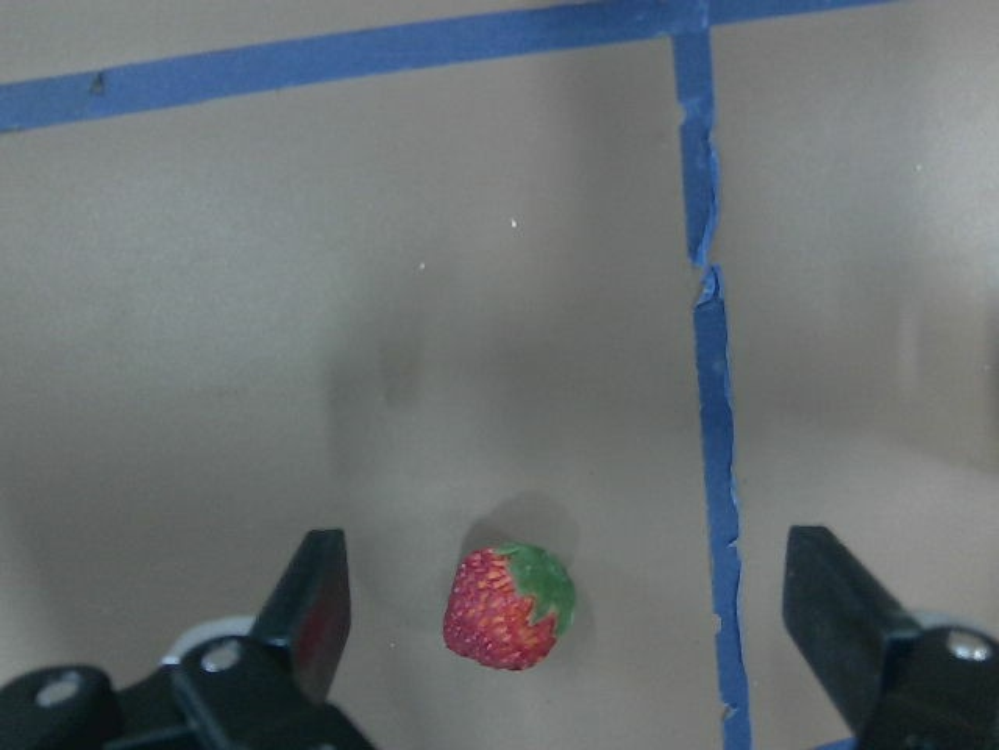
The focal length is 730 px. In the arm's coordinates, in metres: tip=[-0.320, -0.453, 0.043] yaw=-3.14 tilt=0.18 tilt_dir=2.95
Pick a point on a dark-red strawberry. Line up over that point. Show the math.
Dark-red strawberry: at (511, 602)
Spot straight below the gripper: (527, 474)
Offset right in the picture ≈ -0.009 m
Offset up in the picture ≈ -0.024 m
Picture right, in the arm's axes = (cos(yaw), sin(yaw)) = (cos(-3.14), sin(-3.14)) = (-1.000, -0.002)
Picture up, in the arm's axes = (-sin(yaw), cos(yaw)) = (0.002, -1.000)
Move = offset right × picture right + offset up × picture up = -0.009 × (-1.000, -0.002) + (-0.024) × (0.002, -1.000) = (0.009, 0.024) m
Target = tip + move = (-0.320, -0.453) + (0.009, 0.024) = (-0.311, -0.429) m
Length of the move = √(0.009² + 0.024²) = 0.026 m
Lined up before the move (within 0.02 m)? 0.026 ≥ 0.02, so no
